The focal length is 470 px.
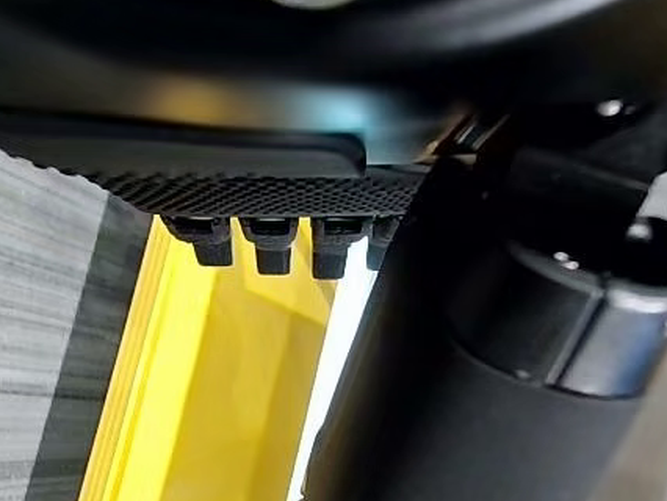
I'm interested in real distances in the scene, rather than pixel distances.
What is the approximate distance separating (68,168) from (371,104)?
4.6 centimetres

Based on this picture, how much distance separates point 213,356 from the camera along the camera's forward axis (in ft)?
2.33

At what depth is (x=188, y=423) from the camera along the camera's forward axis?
0.67m

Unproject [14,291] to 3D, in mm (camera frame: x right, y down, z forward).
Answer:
(-445, 57, 636)

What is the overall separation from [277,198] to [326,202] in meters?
0.01

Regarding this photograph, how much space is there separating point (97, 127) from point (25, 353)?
0.74 meters

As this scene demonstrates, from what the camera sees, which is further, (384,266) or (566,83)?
(384,266)

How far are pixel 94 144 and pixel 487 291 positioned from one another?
0.183ft

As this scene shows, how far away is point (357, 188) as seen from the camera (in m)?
0.10

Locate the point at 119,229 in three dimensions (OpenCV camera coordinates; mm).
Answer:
(-355, -35, 776)

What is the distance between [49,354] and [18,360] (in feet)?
0.15

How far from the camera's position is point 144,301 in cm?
63.6

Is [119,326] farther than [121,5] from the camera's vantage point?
Yes

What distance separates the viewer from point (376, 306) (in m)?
0.08

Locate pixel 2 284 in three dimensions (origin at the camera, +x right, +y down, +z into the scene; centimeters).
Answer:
(-45.3, 4.5, 62.3)

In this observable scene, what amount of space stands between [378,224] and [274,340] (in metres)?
0.71

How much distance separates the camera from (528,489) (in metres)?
0.07

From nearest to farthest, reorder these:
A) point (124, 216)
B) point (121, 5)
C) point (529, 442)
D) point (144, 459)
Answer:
point (121, 5)
point (529, 442)
point (144, 459)
point (124, 216)

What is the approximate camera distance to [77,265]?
716 mm

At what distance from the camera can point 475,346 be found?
0.215 feet

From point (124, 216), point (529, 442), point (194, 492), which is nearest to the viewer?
point (529, 442)

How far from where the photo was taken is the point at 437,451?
7.2cm

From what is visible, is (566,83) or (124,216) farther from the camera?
(124,216)
